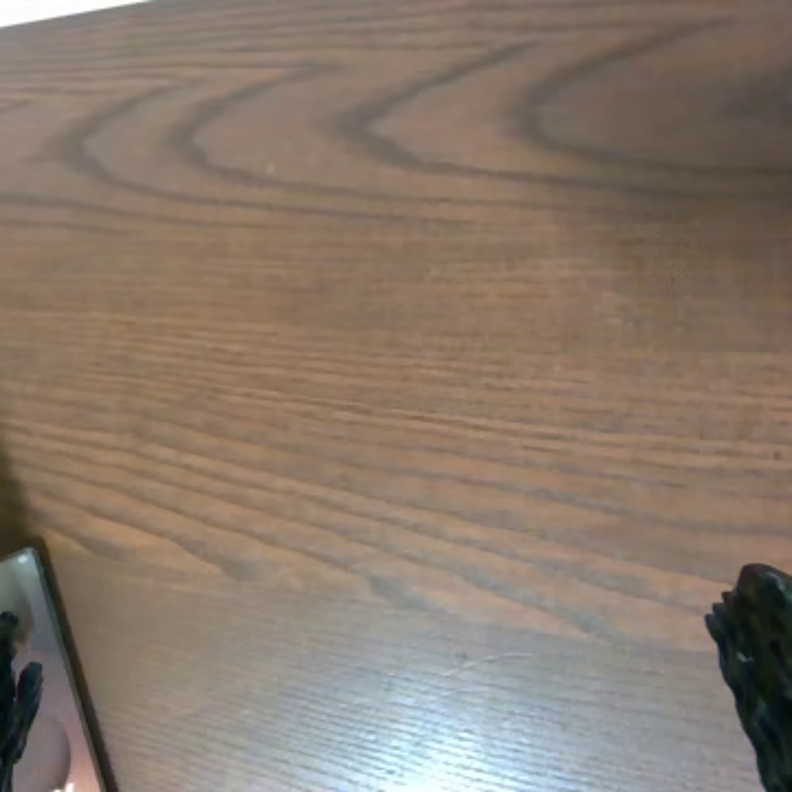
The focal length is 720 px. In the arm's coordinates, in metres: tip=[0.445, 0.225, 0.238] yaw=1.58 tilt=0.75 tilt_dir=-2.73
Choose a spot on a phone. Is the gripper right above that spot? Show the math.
Phone: pixel (71, 751)
Where the gripper would land: (532, 600)
Gap right in the picture ~ -0.239 m
Gap up in the picture ~ -0.080 m
Picture right, in the arm's axes = (cos(yaw), sin(yaw)) = (cos(1.58), sin(1.58)) = (-0.009, 1.000)
Picture up, in the arm's axes = (-sin(yaw), cos(yaw)) = (-1.000, -0.009)
Move = gap right * picture right + gap up * picture up = -0.239 * (-0.009, 1.000) + (-0.080) * (-1.000, -0.009) = (0.082, -0.238) m
Goal = tip + move = (0.445, 0.225) + (0.082, -0.238) = (0.527, -0.013) m
Distance to move = sqrt(0.082**2 + (-0.238)**2) = 0.252 m
Lined up (within 0.02 m)? 0.252 >= 0.02, so no
